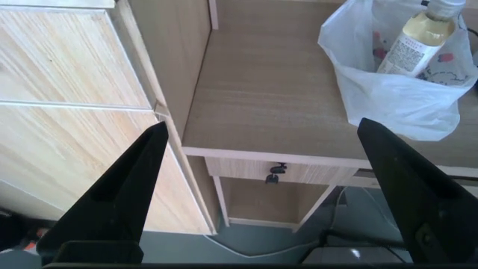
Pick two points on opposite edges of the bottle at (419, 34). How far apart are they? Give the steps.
Actual span ≈ 6.1 cm
Edge pixels: (405, 24), (439, 50)
Span in the image = √((439 − 405)² + (50 − 24)²) = 43 px
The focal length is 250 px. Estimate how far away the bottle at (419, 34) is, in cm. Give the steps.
Depth = focal length × actual span / span in the image = 250 × 6.1 / 43 = 35.5 cm
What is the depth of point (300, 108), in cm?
43.8
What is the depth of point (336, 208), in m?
1.020
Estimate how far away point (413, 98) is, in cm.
34.0
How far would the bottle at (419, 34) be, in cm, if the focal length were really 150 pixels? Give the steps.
Depth = focal length × actual span / span in the image = 150 × 6.1 / 43 = 21.3 cm
